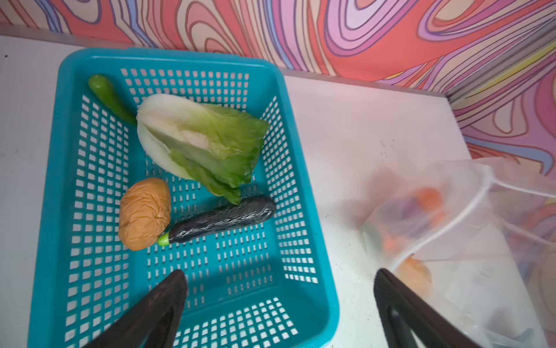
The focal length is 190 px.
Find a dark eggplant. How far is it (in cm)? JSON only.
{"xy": [222, 219], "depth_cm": 27.5}
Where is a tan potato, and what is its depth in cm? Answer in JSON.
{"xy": [144, 214], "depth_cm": 23.0}
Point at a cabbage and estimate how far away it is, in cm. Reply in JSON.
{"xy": [198, 141], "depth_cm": 23.7}
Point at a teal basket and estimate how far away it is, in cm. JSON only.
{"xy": [168, 60], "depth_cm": 25.6}
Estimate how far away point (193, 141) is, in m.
0.236
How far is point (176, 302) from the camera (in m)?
0.087
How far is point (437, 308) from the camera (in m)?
0.364
